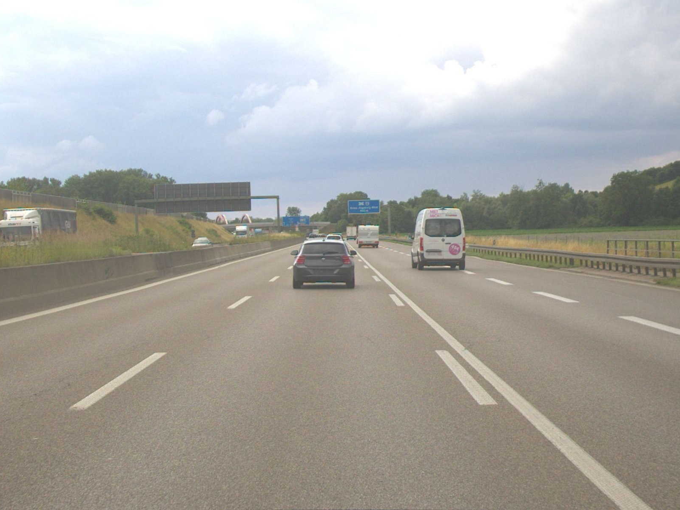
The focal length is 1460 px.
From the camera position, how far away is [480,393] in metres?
14.1

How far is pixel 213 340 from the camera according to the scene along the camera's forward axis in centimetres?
2132

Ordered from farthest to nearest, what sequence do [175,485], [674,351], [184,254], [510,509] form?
[184,254]
[674,351]
[175,485]
[510,509]

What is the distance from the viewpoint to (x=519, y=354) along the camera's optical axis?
61.9ft

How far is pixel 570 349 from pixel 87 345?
6.62m

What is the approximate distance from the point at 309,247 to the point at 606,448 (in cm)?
2941

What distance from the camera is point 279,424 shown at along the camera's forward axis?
38.8 ft

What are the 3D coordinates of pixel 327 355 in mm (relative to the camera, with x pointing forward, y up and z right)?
(18621, -1276, -162)

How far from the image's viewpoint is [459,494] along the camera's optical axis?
28.3 feet

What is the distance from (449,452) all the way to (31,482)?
2.95m

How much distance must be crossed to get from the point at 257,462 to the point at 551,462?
200 centimetres

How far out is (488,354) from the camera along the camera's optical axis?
1877 cm

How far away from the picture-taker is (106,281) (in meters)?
39.4

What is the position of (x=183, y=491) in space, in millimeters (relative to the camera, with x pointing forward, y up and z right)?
(8657, -1393, -925)

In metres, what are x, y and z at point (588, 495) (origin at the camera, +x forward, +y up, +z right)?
(8.59, -1.41, 1.47)

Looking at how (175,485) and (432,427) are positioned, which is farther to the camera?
(432,427)

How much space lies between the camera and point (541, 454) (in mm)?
10201

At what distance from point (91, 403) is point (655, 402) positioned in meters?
5.19

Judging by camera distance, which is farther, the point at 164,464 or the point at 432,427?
the point at 432,427

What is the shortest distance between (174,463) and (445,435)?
233 cm

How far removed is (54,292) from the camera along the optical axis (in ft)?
106

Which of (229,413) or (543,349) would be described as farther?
(543,349)

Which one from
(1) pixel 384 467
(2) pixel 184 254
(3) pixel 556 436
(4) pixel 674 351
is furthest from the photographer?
(2) pixel 184 254
